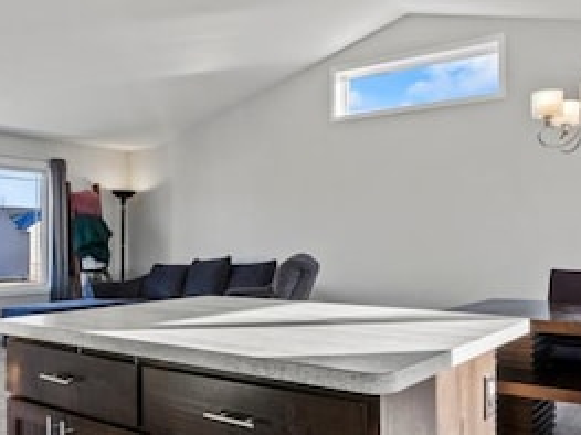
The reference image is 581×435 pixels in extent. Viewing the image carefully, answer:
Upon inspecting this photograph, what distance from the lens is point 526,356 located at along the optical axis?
10.4 feet

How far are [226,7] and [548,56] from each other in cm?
258

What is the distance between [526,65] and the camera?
4.99m

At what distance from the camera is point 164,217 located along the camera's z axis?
26.4ft

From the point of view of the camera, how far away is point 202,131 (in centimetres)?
758

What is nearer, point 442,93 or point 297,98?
point 442,93

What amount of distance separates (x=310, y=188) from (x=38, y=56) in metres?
2.73

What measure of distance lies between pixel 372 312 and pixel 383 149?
4140mm

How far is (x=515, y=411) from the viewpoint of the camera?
320cm

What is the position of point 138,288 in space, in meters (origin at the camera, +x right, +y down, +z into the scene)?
(-1.66, 0.80, 7.08)

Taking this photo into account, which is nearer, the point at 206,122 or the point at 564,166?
the point at 564,166

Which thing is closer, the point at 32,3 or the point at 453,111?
the point at 32,3

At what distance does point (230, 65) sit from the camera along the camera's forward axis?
20.1 ft

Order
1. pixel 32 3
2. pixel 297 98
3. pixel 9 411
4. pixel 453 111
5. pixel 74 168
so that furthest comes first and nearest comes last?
1. pixel 74 168
2. pixel 297 98
3. pixel 453 111
4. pixel 32 3
5. pixel 9 411

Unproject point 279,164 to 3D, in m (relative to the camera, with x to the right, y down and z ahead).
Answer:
(-0.09, -0.57, 6.76)

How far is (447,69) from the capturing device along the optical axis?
556 centimetres

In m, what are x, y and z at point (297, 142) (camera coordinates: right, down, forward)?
(0.10, -0.79, 6.61)

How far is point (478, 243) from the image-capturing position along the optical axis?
17.1 ft

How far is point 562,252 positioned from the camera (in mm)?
4714

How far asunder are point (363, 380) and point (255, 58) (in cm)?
534

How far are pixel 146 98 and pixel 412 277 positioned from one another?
3.24 metres

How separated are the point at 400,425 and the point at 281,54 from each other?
17.4ft

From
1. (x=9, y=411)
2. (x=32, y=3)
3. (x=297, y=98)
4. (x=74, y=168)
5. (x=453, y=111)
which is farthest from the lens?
(x=74, y=168)
